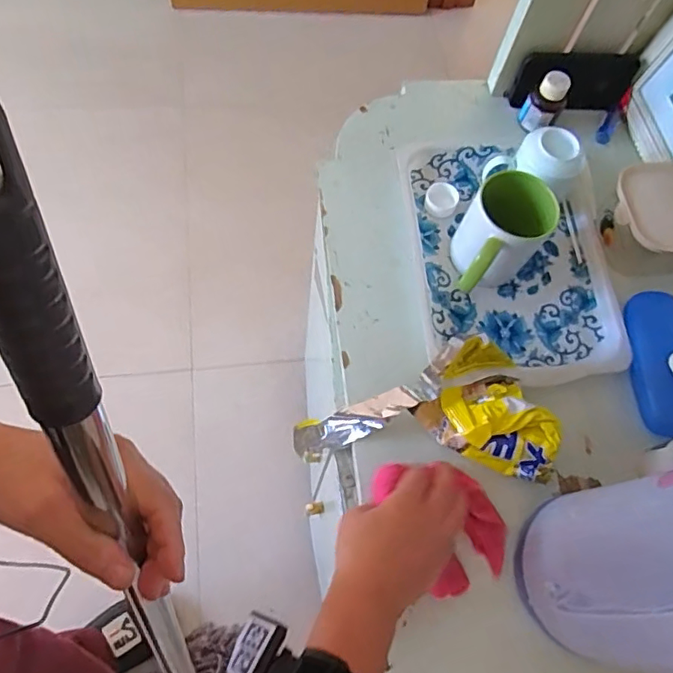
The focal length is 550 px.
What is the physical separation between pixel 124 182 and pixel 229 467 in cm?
85.8

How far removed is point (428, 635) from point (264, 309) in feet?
3.21

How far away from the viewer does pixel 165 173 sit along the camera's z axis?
154.8 cm

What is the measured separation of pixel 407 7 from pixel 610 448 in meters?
1.64

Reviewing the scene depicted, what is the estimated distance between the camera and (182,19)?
1.64m

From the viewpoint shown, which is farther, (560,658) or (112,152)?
(112,152)

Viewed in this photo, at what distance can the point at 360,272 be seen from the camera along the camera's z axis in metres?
0.60

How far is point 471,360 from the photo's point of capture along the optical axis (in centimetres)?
50.6

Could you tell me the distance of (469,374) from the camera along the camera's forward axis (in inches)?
20.43

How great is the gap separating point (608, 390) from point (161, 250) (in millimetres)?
1180

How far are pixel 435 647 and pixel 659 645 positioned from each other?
0.790 feet

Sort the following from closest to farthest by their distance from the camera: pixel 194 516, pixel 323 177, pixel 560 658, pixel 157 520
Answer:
1. pixel 157 520
2. pixel 560 658
3. pixel 323 177
4. pixel 194 516

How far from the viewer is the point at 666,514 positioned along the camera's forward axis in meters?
0.35

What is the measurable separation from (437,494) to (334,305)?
0.22 meters

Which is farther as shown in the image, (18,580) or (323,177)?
(18,580)

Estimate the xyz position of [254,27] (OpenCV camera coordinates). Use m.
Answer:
(-0.250, -0.942, 1.682)

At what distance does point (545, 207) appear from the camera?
1.730 ft

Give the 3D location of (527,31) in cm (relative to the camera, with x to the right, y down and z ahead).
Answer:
(21.9, -34.9, 63.2)

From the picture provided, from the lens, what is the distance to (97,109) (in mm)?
1540

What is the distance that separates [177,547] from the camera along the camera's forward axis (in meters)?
0.30

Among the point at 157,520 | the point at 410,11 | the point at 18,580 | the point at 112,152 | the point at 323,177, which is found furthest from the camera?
the point at 410,11

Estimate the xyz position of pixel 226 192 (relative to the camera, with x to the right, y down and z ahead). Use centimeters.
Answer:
(-30.7, -40.2, 154.6)

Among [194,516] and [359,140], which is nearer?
[359,140]
